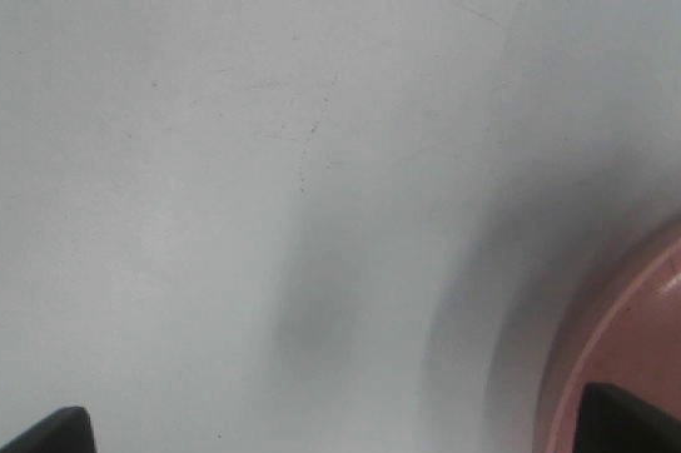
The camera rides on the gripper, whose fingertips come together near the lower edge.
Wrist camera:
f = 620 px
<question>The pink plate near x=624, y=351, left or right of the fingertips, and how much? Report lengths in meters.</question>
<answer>0.116m to the right</answer>
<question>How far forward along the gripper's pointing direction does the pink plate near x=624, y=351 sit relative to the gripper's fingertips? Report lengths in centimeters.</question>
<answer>Approximately 11.0cm</answer>
